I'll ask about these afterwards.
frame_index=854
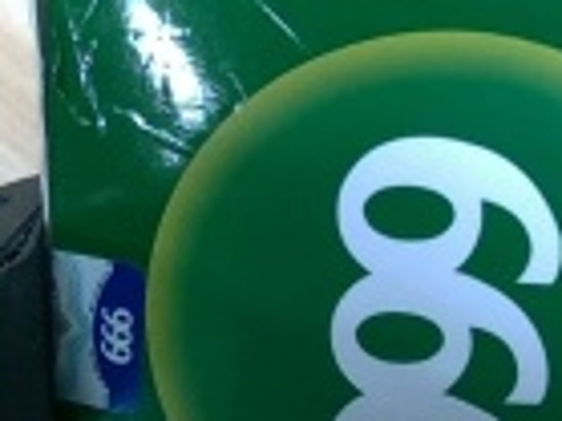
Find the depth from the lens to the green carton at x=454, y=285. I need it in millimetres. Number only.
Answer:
80
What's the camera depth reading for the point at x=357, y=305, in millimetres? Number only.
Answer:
82
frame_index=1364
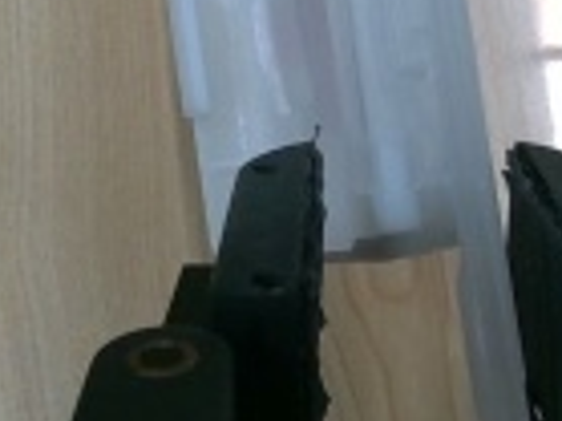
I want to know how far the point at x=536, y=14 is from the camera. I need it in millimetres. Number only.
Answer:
176
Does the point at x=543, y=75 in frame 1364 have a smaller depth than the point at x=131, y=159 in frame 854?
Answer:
No.
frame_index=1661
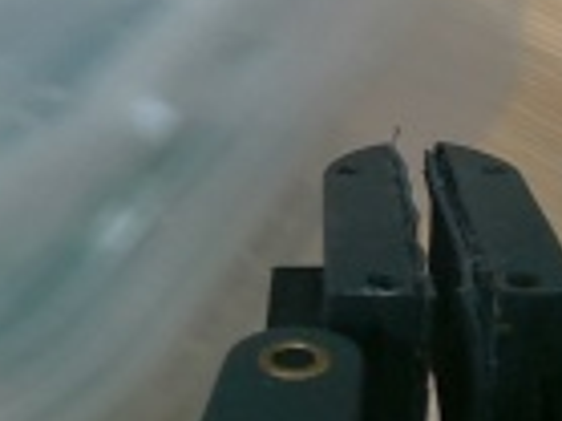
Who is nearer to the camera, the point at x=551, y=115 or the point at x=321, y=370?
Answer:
point at x=321, y=370
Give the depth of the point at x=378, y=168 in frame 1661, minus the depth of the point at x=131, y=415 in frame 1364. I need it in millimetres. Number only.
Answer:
38
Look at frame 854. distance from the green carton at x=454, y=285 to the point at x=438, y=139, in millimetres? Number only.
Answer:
14
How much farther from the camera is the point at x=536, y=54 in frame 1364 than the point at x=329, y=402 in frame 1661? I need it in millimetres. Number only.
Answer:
110
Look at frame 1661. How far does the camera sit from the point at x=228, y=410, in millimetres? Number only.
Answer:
66
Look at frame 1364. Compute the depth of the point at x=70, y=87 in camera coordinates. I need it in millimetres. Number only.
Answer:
187
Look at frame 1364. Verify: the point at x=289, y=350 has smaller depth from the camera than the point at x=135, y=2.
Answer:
Yes.
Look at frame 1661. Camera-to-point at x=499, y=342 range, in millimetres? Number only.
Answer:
77
